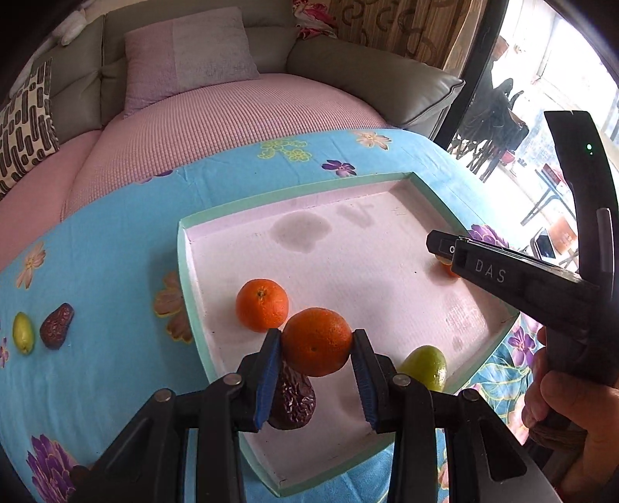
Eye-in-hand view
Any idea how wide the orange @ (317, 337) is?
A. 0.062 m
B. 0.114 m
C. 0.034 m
C
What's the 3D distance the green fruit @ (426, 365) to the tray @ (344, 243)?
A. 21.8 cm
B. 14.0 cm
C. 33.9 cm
B
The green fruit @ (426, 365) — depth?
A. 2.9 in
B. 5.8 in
B
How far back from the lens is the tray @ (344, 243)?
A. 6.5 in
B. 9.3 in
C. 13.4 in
B
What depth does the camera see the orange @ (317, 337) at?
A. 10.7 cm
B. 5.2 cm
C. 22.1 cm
A
